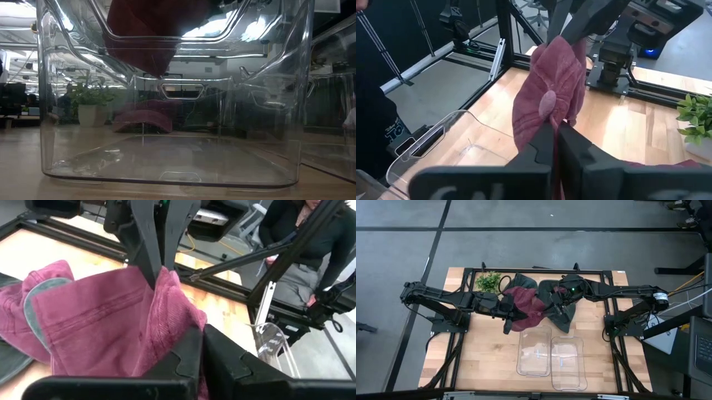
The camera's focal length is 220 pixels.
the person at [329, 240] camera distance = 47.1 in.
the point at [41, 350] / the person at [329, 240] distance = 56.3 in.
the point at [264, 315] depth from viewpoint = 24.8 in.
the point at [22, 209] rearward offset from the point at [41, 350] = 66.8 in.
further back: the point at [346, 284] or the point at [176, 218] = The point at [346, 284].
